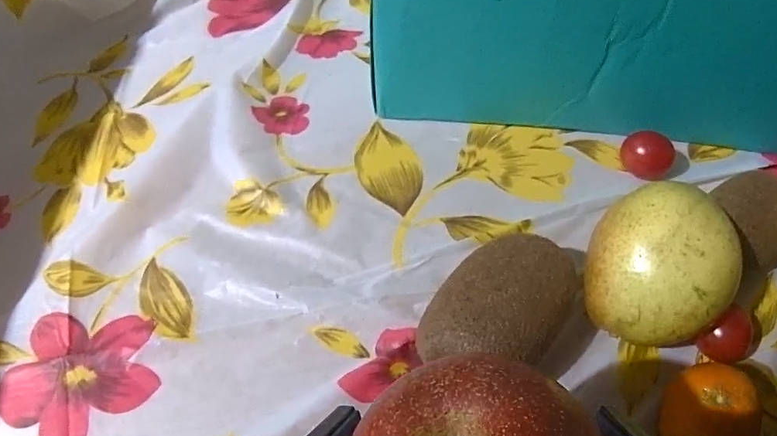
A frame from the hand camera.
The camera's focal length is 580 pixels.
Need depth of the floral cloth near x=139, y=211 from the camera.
about 23.7 cm

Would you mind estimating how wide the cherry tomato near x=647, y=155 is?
about 2.6 cm

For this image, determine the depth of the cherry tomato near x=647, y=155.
about 26.7 cm

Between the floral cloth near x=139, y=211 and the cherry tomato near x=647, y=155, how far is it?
about 24.3 cm

